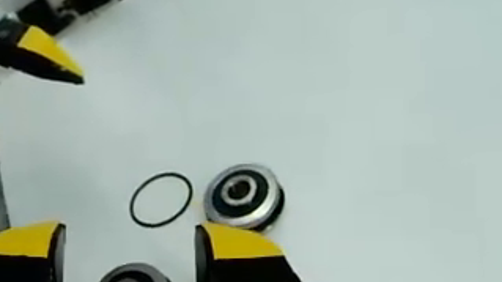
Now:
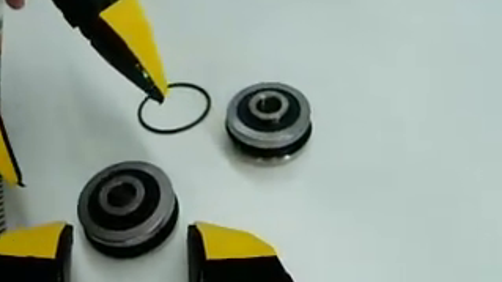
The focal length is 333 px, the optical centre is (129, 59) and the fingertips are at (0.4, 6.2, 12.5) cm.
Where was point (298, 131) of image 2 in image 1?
[271, 203]
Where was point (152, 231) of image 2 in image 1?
out of view
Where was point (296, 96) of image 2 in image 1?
[263, 174]
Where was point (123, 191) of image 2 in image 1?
out of view
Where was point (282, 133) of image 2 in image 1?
[256, 212]
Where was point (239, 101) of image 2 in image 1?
[213, 191]
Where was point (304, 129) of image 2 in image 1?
[277, 199]
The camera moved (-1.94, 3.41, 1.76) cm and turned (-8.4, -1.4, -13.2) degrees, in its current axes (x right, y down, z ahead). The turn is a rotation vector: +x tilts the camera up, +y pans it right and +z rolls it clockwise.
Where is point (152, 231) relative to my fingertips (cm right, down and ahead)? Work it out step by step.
Same point in image 1: out of view, so can't triangulate
Depth ≈ 11.4 cm
Right of the camera ≈ 0.8 cm
Down from the camera ≈ 6.5 cm
From the fingertips = (right, down, depth) - fingertips = (0.8, 6.5, 11.4) - (0.4, 6.2, 12.5) = (0.4, 0.3, -1.1) cm
Between the fingers? yes
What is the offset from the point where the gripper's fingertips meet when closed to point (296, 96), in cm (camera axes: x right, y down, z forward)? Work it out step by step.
Same point in image 1: (263, 174)
Lens distortion: too large to triangulate
Depth ≈ 14.6 cm
Right of the camera ≈ 8.1 cm
Down from the camera ≈ 1.8 cm
From the fingertips = (right, down, depth) - fingertips = (8.1, 1.8, 14.6) - (0.4, 6.2, 12.5) = (7.7, -4.4, 2.1) cm
Between the fingers? no
